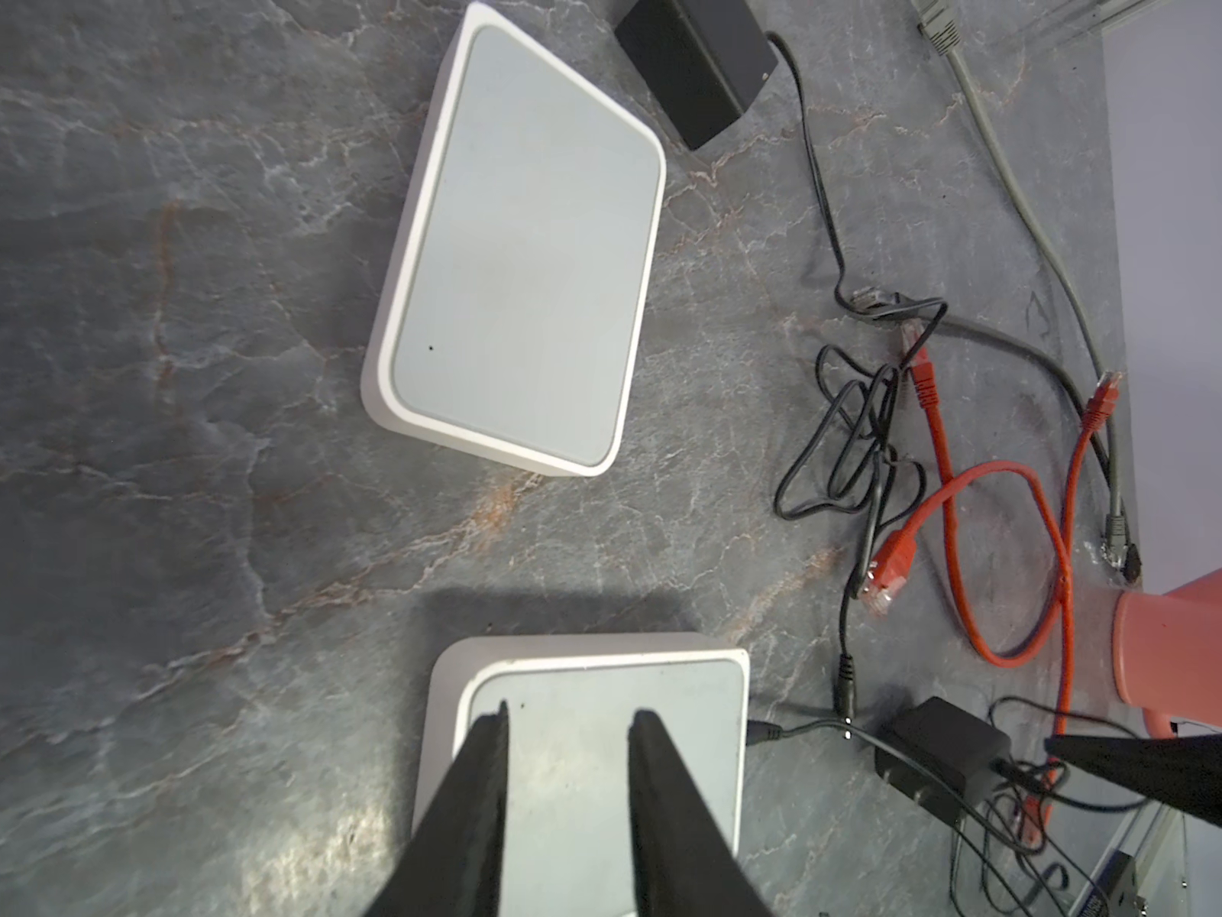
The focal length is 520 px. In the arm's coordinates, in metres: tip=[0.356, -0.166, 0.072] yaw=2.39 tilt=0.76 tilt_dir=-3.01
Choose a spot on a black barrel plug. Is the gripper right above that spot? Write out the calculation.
Black barrel plug: pixel (762, 731)
Going straight down, the gripper lands at: (474, 687)
Offset right in the picture ≈ 0.132 m
Offset up in the picture ≈ -0.044 m
Picture right, in the arm's axes = (cos(yaw), sin(yaw)) = (cos(2.39), sin(2.39)) = (-0.731, 0.683)
Picture up, in the arm's axes = (-sin(yaw), cos(yaw)) = (-0.683, -0.731)
Move = offset right × picture right + offset up × picture up = 0.132 × (-0.731, 0.683) + (-0.044) × (-0.683, -0.731) = (-0.066, 0.122) m
Goal = tip + move = (0.356, -0.166) + (-0.066, 0.122) = (0.290, -0.044) m
Distance to move = √((-0.066)² + 0.122²) = 0.139 m
Lined up (within 0.02 m)? 0.139 ≥ 0.02, so no
